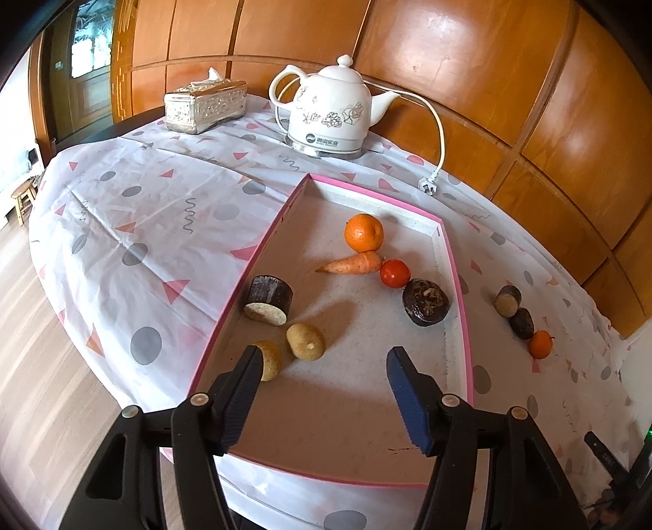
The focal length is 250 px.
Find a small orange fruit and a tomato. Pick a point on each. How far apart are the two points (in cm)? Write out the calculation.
Small orange fruit: at (363, 232), depth: about 23.4 cm
Tomato: at (395, 273), depth: about 22.3 cm
Difference in the image plane: about 4.8 cm
Depth difference = 23.4 - 22.3 = 1.1 cm
Total distance = sqrt(difference in the image plane^2 + depth difference^2) = sqrt(4.8^2 + 1.1^2) = 4.9 cm
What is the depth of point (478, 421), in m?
0.063
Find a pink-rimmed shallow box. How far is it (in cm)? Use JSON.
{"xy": [327, 420], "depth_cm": 15.1}
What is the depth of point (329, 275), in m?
0.229
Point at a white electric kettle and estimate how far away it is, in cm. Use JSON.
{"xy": [333, 109], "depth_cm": 33.4}
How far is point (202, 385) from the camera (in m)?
0.132
